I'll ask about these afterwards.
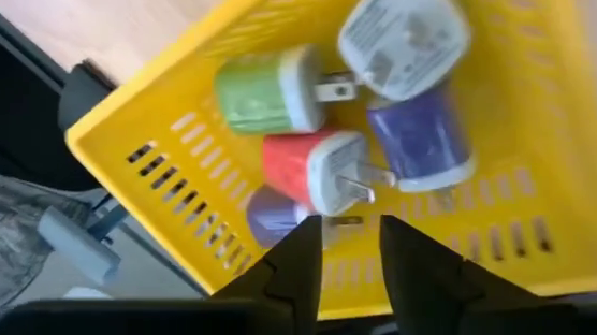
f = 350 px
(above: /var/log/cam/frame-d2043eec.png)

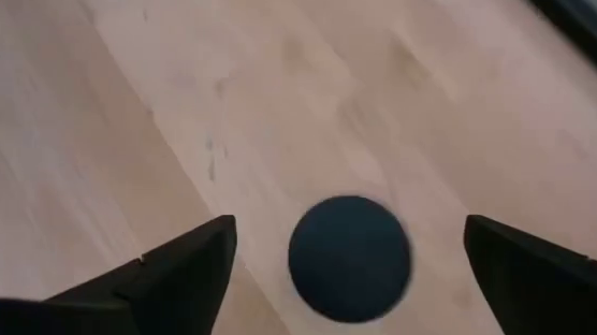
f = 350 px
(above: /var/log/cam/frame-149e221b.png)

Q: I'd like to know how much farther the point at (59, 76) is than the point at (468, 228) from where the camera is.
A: 15.5 cm.
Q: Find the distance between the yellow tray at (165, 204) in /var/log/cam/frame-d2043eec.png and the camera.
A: 15.2 cm.
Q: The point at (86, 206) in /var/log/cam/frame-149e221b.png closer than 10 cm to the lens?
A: No.
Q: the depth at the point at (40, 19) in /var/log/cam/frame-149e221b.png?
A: 27.2 cm.
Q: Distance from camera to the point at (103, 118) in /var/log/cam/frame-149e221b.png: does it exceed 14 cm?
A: Yes.
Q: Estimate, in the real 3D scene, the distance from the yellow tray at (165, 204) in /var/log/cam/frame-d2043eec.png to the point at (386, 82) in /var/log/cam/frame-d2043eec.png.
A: 10.6 cm.
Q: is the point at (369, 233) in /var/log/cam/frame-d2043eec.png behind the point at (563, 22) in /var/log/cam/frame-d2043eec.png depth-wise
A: Yes.
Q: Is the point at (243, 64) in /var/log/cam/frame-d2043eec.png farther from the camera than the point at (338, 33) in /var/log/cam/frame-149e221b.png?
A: No.
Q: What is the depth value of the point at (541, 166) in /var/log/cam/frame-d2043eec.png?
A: 12.9 cm.
